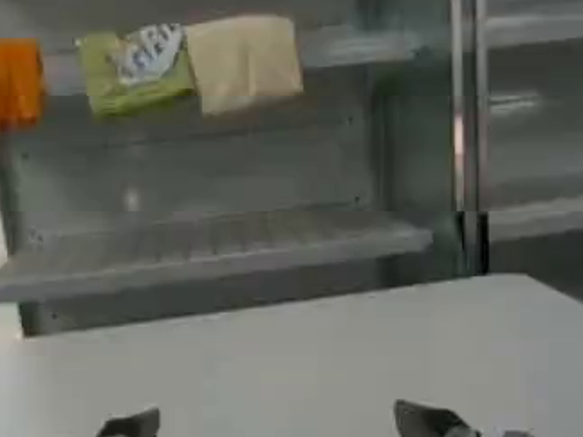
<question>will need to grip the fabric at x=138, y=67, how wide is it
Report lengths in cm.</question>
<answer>18.0 cm</answer>
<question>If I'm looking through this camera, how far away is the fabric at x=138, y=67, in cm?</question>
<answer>104.9 cm</answer>
